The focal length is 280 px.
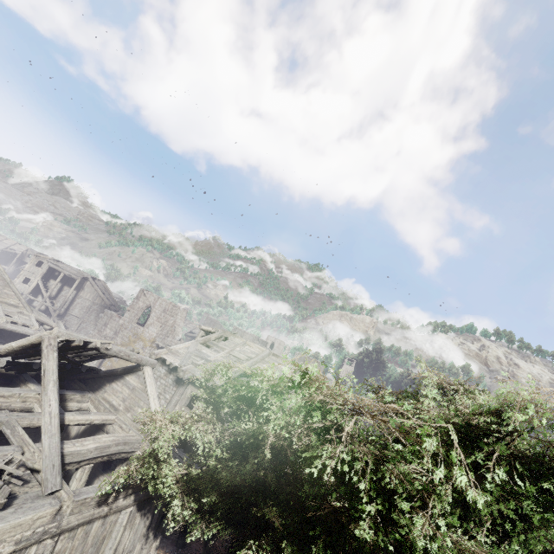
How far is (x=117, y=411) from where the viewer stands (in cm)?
1339

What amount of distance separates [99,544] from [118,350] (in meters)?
6.59

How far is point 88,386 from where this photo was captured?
14.7 meters

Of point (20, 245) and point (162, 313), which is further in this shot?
point (20, 245)

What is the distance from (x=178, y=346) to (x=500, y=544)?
59.1ft

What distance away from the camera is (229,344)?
20.7 metres

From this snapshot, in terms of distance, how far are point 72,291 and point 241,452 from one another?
43978 millimetres

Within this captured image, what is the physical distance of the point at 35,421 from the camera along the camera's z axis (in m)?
10.3

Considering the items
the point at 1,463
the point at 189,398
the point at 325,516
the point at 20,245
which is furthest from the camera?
the point at 20,245

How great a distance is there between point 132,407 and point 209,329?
10571 mm

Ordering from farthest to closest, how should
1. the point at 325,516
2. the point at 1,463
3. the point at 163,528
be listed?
the point at 163,528 > the point at 1,463 > the point at 325,516

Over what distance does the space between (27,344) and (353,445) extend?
12.4m

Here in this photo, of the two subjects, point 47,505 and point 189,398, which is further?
point 189,398

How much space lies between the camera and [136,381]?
45.4ft

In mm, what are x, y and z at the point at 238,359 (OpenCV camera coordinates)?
(-2616, 5614, 18812)

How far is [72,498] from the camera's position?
7.64 metres

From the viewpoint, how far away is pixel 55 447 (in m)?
8.12

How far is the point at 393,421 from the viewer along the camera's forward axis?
2986 millimetres

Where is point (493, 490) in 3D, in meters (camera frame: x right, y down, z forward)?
(2.72, 2.68, 3.48)

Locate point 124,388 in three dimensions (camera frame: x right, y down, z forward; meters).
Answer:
(-7.66, 5.58, 13.89)

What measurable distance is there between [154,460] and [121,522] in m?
3.54

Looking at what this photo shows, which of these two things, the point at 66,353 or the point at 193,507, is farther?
the point at 66,353

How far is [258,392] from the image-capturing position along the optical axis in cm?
822
